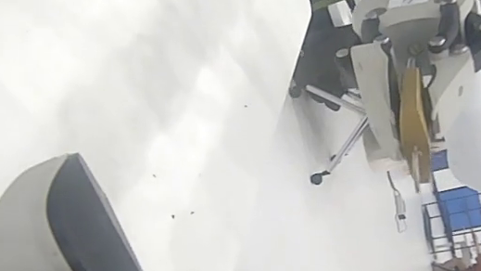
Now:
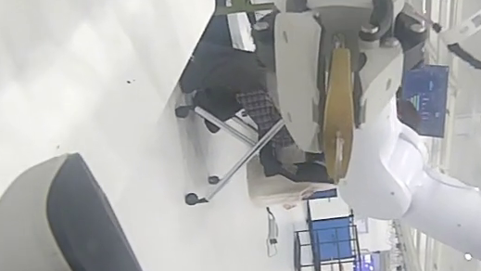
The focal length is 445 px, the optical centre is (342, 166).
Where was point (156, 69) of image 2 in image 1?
[266, 86]
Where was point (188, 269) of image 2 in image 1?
[326, 250]
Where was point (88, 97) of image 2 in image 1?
[216, 128]
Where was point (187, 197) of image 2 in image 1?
[312, 177]
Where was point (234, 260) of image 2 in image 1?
[367, 237]
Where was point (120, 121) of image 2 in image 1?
[244, 140]
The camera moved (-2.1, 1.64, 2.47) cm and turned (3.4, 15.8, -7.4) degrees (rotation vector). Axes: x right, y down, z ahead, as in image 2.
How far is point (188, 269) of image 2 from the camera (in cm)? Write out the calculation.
In image 1: (326, 250)
Lens distortion: small
Without the rotation = (326, 250) rotated by (-3.4, -15.8, 7.4) degrees = (184, 272)
Disparity in x = 184 − 188 = -4 px, too small to triangulate
Depth ≈ 234.6 cm
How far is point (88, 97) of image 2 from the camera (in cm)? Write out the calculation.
In image 1: (216, 128)
Lens distortion: small
Without the rotation = (216, 128) rotated by (-3.4, -15.8, 7.4) degrees = (75, 125)
Disparity in y = 125 − 97 = 28 px
Pixels from centre = 125 − 166 = -41 px
Depth = (focal length × move down − pixels from centre × move ahead) / disparity = (445 × 1.64 − (-41) × 2.47) / 28 = (729.8 − (-101.27)) / 28 = 831.07 / 28 = 29.7 cm
